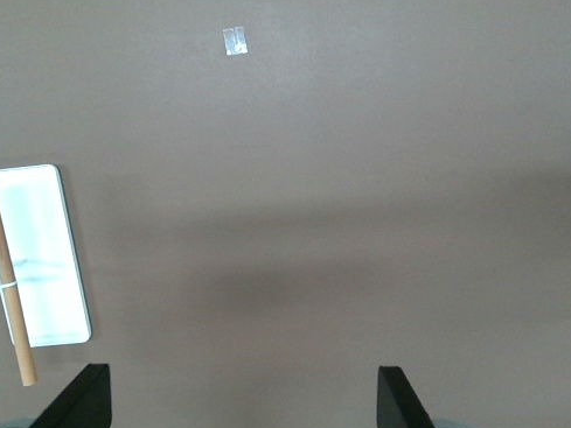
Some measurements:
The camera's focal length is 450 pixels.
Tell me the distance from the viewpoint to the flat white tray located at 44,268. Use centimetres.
58.0 cm
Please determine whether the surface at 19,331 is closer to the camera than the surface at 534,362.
yep
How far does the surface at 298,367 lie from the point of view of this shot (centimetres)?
62.0 cm
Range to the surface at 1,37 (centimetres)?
52.5 cm
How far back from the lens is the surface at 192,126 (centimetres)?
55.0 cm
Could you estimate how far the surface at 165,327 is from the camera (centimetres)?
60.6 cm
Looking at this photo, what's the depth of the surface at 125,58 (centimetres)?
53.2 cm
